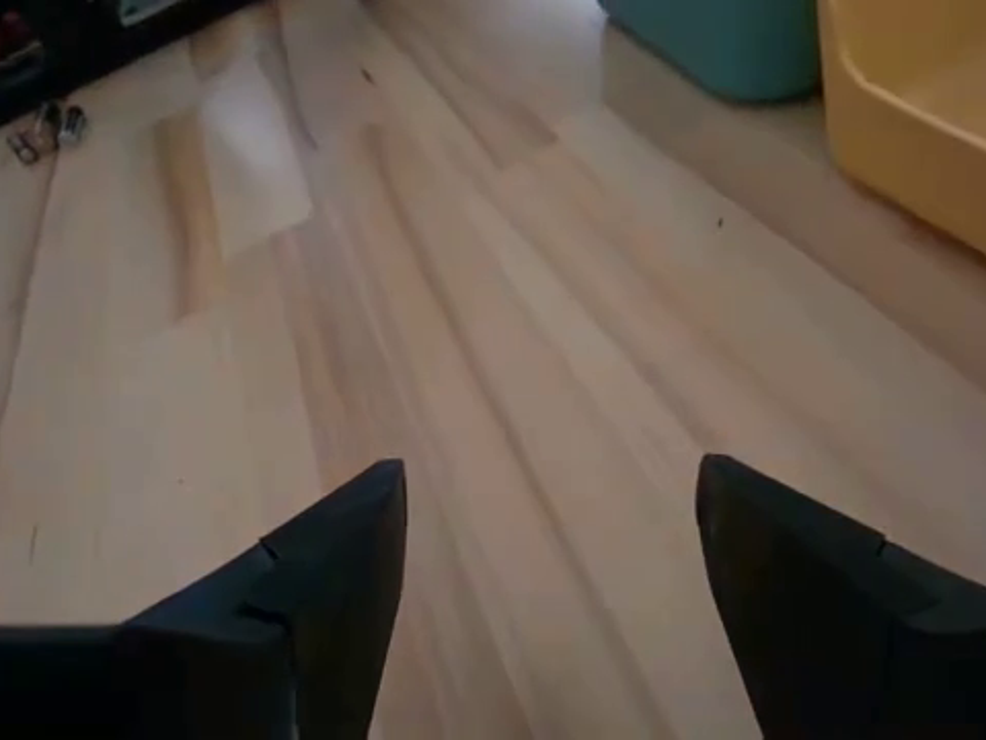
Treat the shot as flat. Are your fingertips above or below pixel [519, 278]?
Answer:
below
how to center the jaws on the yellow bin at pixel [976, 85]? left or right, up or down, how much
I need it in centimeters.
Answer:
right 13.4 cm and up 6.6 cm
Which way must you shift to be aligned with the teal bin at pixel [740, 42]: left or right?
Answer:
right
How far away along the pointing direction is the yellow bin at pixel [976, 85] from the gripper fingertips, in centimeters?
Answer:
approximately 11.5 cm
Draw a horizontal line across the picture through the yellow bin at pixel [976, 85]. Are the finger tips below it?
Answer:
yes
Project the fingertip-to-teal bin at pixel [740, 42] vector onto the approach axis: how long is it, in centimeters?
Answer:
approximately 13.4 cm
